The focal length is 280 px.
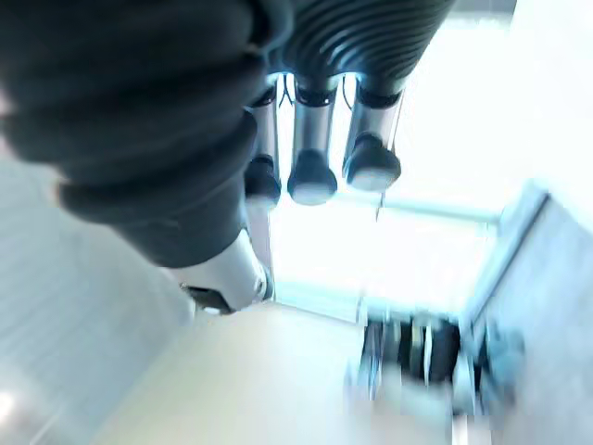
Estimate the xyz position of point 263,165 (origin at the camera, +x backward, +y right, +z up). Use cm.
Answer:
(-15.1, -1.4, 3.7)

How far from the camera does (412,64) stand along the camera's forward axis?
95 millimetres

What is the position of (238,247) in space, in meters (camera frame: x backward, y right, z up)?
(-0.113, -0.020, -0.006)

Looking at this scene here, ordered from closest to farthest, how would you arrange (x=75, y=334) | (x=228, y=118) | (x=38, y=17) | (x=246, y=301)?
(x=38, y=17)
(x=228, y=118)
(x=246, y=301)
(x=75, y=334)

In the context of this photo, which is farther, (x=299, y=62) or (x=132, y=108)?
(x=299, y=62)

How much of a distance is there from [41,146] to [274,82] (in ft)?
0.29

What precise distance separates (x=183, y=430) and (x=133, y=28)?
244.8cm

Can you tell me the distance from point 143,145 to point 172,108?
0.036 feet

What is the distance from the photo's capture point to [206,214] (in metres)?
0.09

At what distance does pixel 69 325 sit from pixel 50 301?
19.7 cm

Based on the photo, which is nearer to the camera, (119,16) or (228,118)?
(119,16)

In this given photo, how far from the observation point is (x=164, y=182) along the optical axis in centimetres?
7.1

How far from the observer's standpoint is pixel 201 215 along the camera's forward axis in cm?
8.7

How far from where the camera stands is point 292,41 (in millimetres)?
85

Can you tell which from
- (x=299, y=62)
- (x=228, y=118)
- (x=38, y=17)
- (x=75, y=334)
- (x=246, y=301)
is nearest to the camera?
(x=38, y=17)

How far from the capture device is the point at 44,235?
1.54 meters

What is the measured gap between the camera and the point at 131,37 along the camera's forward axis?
0.166 ft

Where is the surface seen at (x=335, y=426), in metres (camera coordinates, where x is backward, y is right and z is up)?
(-1.965, 0.329, -1.359)

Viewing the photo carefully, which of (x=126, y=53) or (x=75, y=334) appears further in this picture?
(x=75, y=334)

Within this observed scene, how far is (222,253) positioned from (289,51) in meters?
0.07

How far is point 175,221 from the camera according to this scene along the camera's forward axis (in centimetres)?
8.6

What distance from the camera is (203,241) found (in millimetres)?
96

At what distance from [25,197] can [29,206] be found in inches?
1.99
